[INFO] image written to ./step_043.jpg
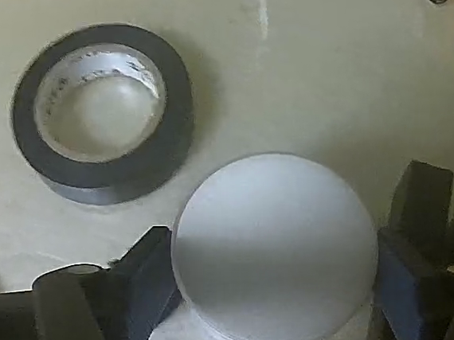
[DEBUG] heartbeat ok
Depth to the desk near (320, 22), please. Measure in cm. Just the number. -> 26.1
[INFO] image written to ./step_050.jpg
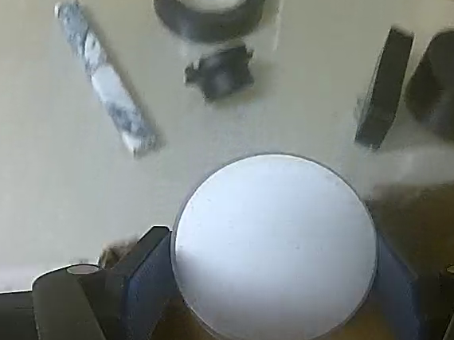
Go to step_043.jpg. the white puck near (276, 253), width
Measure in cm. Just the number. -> 4.9
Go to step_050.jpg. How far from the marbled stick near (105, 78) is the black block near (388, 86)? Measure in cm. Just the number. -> 15.4
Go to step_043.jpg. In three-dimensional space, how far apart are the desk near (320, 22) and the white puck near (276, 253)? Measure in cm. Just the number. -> 14.3
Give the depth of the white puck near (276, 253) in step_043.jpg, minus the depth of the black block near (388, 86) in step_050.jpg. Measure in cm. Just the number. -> -17.2
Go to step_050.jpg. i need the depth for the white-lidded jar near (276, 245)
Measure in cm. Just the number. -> 14.0
